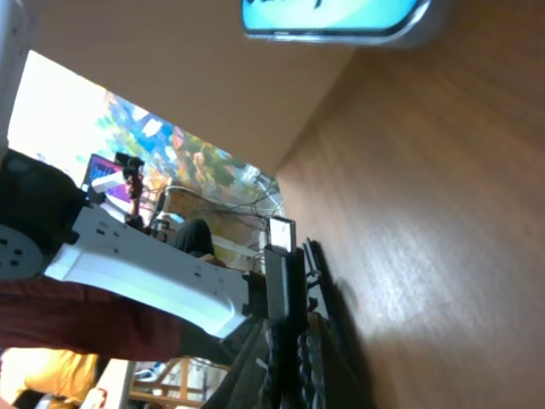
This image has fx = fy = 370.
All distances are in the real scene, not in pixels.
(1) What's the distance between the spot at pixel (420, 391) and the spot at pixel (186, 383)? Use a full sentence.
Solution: The spot at pixel (420, 391) and the spot at pixel (186, 383) are 287.2 cm apart.
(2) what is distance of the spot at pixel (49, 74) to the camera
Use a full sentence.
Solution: From where the picture was taken, the spot at pixel (49, 74) is about 222.4 cm away.
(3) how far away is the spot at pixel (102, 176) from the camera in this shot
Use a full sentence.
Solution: The depth at the spot at pixel (102, 176) is 252.6 cm.
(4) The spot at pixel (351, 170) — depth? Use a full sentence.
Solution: The distance from the camera to the spot at pixel (351, 170) is 64.6 cm.
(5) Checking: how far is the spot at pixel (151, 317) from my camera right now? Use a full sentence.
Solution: In this image, the depth of the spot at pixel (151, 317) is roughly 111.5 cm.
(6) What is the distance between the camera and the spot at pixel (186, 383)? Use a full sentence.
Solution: The depth at the spot at pixel (186, 383) is 285.5 cm.
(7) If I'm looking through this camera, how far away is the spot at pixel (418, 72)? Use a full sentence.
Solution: Relative to the camera, the spot at pixel (418, 72) sits at a depth of 58.5 cm.
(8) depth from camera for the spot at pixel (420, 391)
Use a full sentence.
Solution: In this image, the depth of the spot at pixel (420, 391) is roughly 36.9 cm.
